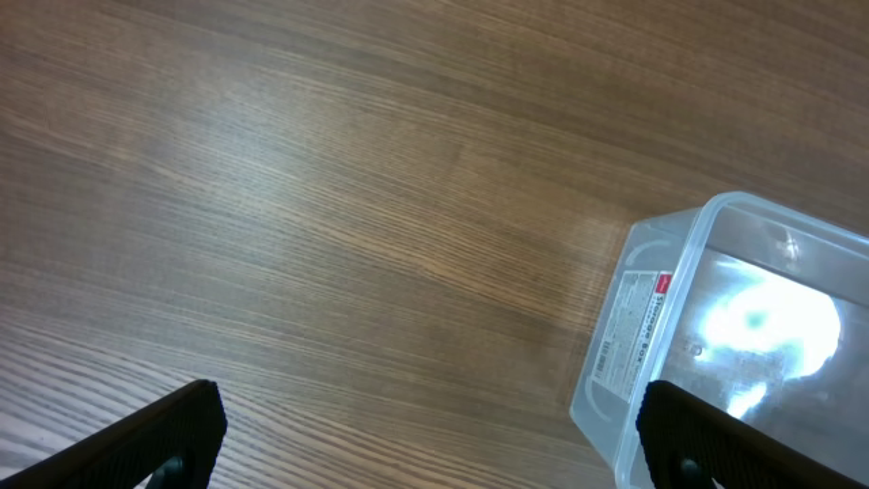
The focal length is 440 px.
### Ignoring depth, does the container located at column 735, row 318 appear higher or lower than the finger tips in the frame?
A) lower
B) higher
B

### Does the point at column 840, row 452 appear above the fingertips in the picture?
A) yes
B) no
B

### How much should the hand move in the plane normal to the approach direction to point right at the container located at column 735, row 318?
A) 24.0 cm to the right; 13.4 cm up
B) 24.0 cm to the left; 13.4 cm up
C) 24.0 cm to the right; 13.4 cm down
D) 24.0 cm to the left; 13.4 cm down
C

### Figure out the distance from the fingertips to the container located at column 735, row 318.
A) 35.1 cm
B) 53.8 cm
A

